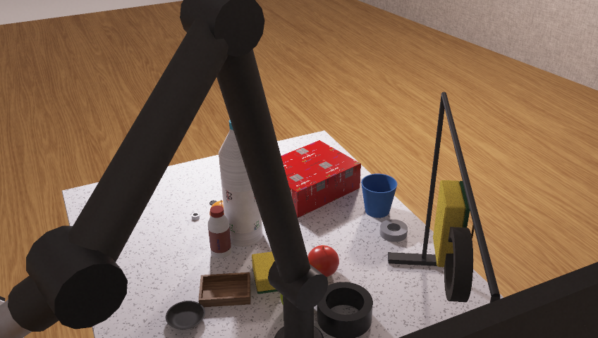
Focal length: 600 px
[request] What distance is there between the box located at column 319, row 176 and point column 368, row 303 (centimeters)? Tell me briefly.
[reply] Somewhere around 43cm.
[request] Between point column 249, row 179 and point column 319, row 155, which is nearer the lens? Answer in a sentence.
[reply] It looks like point column 249, row 179 is nearer.
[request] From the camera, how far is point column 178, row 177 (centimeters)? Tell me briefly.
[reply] Approximately 169cm.
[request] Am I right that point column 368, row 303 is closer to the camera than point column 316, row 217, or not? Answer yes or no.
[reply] Yes.
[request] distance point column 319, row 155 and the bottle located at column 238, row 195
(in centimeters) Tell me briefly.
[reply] Roughly 35cm.
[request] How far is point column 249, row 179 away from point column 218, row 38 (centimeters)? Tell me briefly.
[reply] Roughly 25cm in a straight line.
